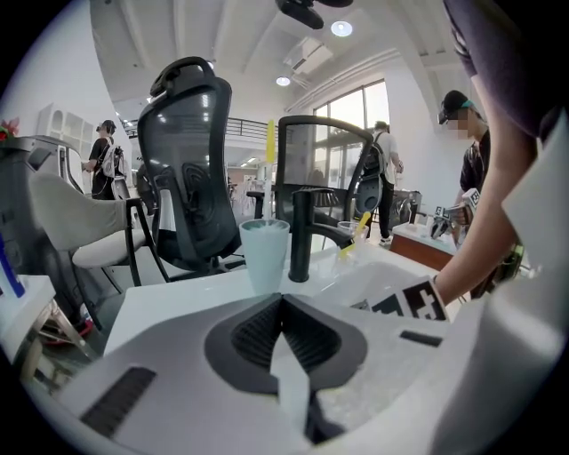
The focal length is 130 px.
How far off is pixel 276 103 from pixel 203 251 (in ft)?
21.809

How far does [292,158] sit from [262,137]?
544.9 centimetres

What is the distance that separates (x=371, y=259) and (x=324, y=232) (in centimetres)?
25.4

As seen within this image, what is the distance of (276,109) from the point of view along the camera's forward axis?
14.931 feet

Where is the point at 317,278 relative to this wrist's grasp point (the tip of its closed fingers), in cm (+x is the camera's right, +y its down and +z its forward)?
(6.4, 5.4, 15.7)

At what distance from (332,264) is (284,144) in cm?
55.5

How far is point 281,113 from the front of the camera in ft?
15.461

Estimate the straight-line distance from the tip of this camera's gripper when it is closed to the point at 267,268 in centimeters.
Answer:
10.0

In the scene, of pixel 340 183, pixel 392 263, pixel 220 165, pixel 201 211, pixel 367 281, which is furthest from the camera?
pixel 340 183

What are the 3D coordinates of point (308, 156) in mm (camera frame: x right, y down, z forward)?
(123, -344, 599)

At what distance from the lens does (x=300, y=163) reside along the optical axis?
24.47 inches

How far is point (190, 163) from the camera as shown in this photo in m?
0.395

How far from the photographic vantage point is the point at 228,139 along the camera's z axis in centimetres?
431.3

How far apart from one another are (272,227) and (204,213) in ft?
1.282

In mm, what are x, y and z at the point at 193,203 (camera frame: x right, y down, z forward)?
(-342, -94, 450)

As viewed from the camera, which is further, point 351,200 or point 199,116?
point 351,200

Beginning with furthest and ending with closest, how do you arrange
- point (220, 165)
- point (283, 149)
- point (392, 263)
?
1. point (283, 149)
2. point (220, 165)
3. point (392, 263)

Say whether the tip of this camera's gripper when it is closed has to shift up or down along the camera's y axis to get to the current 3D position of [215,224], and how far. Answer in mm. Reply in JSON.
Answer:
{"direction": "up", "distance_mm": 66}

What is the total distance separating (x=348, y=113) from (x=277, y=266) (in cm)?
549.5

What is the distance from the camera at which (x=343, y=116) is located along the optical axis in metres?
3.602

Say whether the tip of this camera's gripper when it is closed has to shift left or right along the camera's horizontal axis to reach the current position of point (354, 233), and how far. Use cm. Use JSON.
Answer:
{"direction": "right", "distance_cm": 17.6}

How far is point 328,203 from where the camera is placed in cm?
74.5

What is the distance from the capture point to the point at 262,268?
202 mm

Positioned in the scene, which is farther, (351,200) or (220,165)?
(351,200)

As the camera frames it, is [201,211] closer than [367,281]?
No

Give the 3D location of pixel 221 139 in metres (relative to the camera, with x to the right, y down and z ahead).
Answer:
(-0.195, -0.279, 0.359)

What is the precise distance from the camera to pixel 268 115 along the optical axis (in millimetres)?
4542
